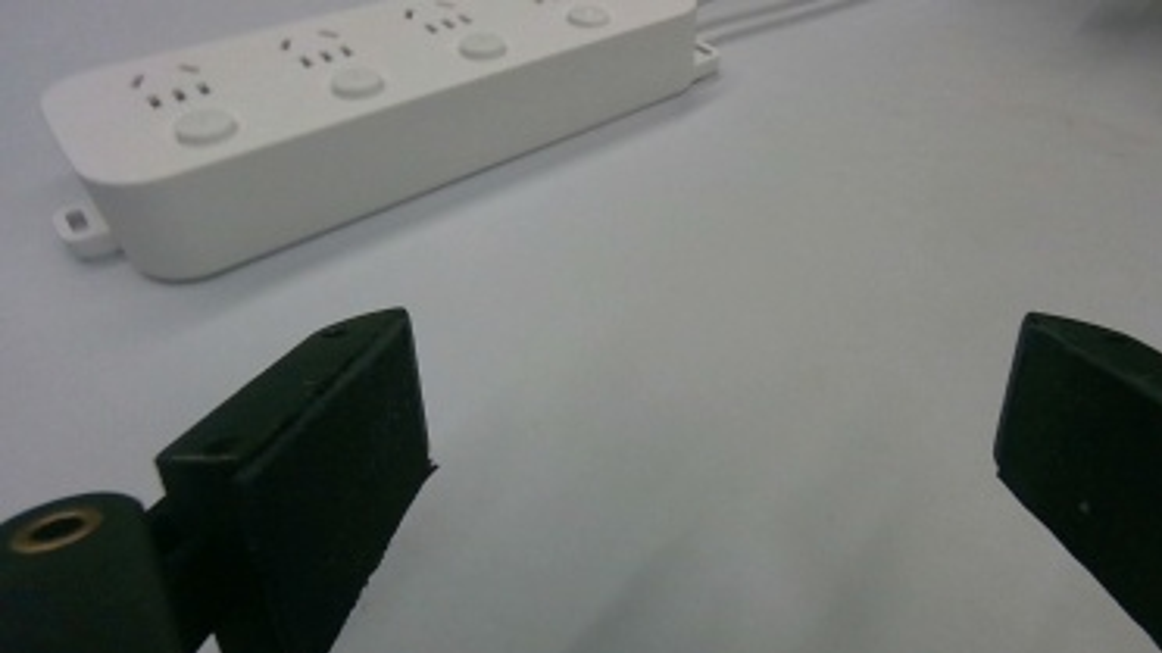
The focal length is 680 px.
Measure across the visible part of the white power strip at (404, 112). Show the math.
True size ~ 19.5 cm
Edges: (90, 186), (701, 43)
Size in pixels = sqrt((701 - 90)**2 + (186 - 43)**2) = 628 px
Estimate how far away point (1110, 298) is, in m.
0.197
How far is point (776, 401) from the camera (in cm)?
16.5
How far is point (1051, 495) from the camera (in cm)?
8.5
